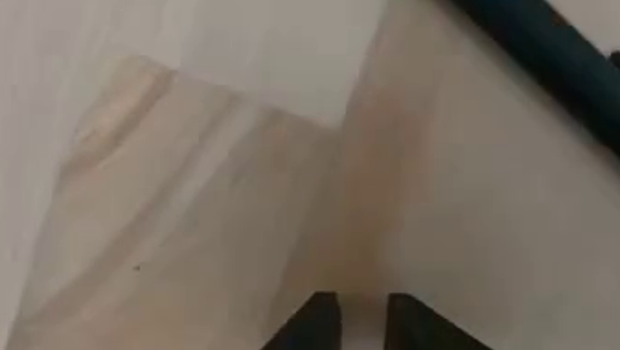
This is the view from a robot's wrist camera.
Prompt: Depth of the spot at pixel column 254, row 129 from the viewer?
Options: 0.06 m | 0.11 m
Response: 0.11 m

Prompt: Guess how far the spot at pixel column 137, row 174 is from the lens.
Options: 0.11 m | 0.18 m | 0.06 m
Response: 0.11 m

Prompt: distance the spot at pixel column 227, row 251 and the spot at pixel column 460, row 303
Options: 0.04 m | 0.20 m | 0.09 m
Response: 0.04 m

Prompt: What's the distance between the spot at pixel column 137, row 174 and the spot at pixel column 558, row 198?
Options: 0.04 m | 0.02 m | 0.07 m | 0.15 m
Response: 0.07 m

Prompt: From the camera, how far is the spot at pixel column 558, row 198?
Options: 0.06 m | 0.10 m
Response: 0.10 m

Prompt: What's the camera's distance to the spot at pixel column 212, row 6?
Options: 0.23 m | 0.10 m
Response: 0.10 m

Prompt: Any idea how far the spot at pixel column 254, row 129 is from the spot at pixel column 54, row 269?
Options: 0.10 m | 0.05 m
Response: 0.05 m

Prompt: Give me the range from the camera to the spot at pixel column 54, row 269.
Options: 0.21 m | 0.11 m
Response: 0.11 m

